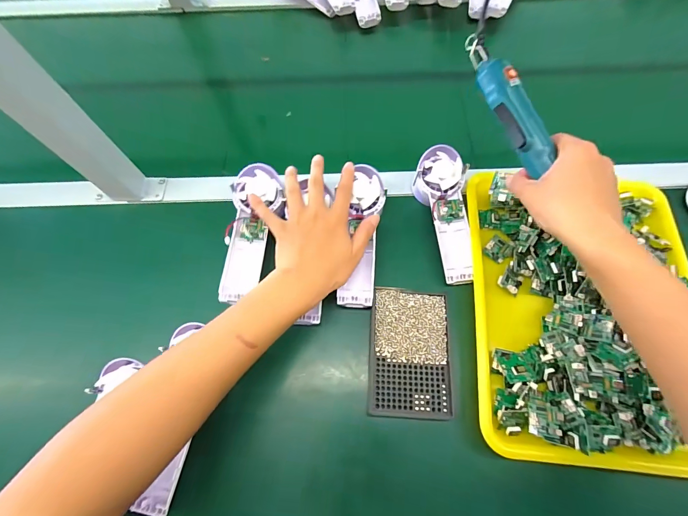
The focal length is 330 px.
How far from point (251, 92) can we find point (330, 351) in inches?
28.67

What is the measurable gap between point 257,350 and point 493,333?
0.262 m

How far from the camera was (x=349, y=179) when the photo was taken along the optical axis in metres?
0.402

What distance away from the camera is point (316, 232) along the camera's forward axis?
357mm

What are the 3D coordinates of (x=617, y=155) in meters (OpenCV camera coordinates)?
(0.970, -0.362, 1.160)

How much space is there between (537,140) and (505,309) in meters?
0.190

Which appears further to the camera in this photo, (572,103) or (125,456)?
(572,103)

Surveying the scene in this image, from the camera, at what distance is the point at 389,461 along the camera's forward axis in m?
0.366

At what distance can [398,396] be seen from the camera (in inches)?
13.81

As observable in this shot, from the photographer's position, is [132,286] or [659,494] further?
[132,286]

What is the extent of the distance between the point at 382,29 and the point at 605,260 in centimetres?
59.6

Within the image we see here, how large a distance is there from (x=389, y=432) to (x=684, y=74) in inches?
49.58

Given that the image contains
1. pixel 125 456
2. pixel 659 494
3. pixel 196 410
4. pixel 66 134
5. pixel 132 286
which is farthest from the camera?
pixel 132 286

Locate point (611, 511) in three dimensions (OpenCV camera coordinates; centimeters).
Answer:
(26.9, 25.5, 32.9)

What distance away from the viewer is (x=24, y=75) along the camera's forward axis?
1.020ft

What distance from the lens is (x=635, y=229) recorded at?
1.339ft

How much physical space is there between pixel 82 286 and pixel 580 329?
0.754 metres

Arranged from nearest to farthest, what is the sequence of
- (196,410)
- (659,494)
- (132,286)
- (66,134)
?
(196,410) < (659,494) < (66,134) < (132,286)

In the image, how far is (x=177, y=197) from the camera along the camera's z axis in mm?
472

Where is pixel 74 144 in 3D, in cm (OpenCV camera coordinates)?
(-30.9, -13.0, 37.5)

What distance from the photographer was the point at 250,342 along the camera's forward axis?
0.276 m

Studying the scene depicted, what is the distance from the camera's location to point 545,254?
1.273ft
